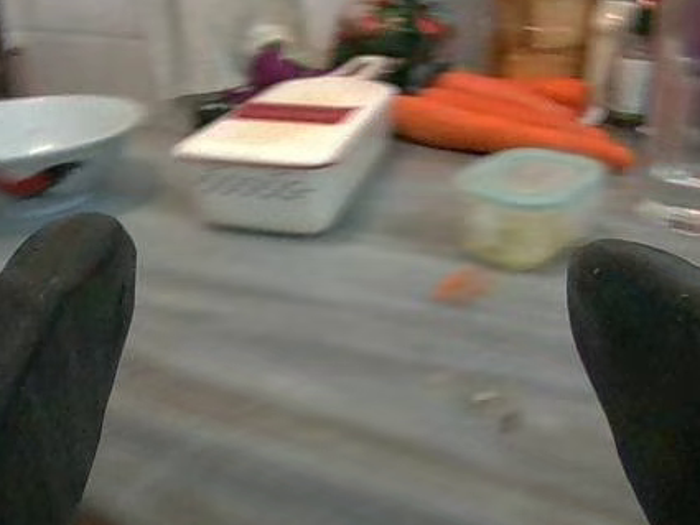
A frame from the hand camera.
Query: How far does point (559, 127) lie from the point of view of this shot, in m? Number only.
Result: 0.533
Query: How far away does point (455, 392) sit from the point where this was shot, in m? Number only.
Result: 0.277
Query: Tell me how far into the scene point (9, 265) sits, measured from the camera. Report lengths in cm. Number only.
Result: 7.7
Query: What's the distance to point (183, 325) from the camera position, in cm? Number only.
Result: 32.0
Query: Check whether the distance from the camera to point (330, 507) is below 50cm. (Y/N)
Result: Y
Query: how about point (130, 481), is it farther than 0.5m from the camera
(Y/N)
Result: N
